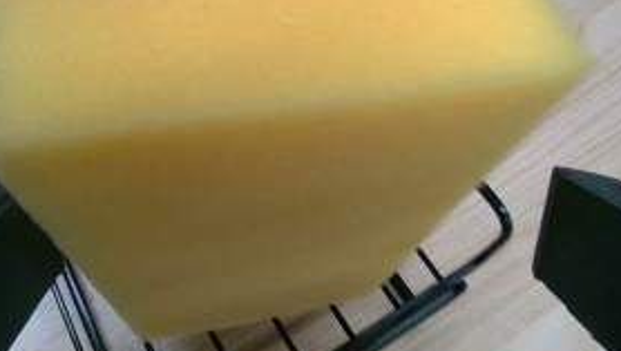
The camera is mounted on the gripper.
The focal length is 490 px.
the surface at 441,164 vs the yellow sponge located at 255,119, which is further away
The surface at 441,164.
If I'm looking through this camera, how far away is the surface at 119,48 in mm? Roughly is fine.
49mm.
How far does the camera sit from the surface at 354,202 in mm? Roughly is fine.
79mm.
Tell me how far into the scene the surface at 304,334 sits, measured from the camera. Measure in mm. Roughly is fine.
179mm.
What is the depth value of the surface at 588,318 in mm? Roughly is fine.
86mm.
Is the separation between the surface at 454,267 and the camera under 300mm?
Yes.
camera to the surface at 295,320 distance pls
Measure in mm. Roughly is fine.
180mm.
